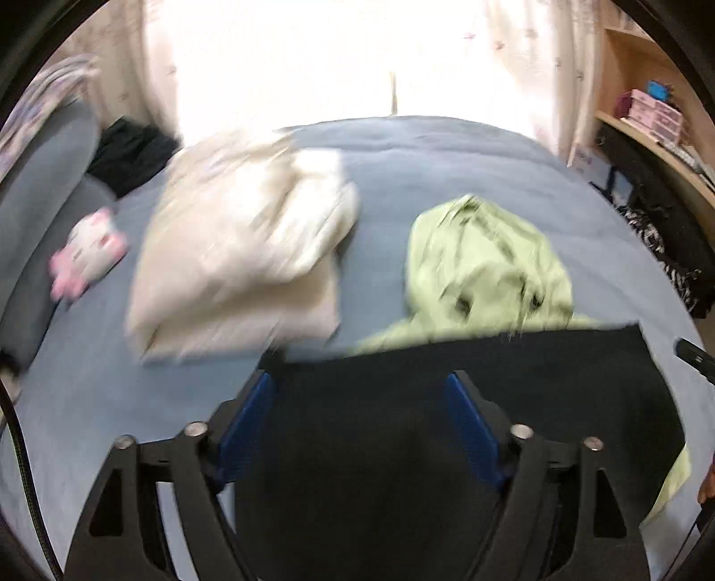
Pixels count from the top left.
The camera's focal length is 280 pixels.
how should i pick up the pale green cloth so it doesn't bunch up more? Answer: pinch two corners and lift gently
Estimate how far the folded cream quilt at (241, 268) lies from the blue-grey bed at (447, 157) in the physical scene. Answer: 23.9 in
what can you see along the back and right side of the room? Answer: a bright window, pale curtains, a wooden shelf
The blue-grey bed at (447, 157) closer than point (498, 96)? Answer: yes
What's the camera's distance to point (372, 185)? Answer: 19.6 in
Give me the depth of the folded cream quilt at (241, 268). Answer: 8.2 in
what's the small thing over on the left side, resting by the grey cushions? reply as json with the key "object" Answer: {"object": "pink and white plush toy"}
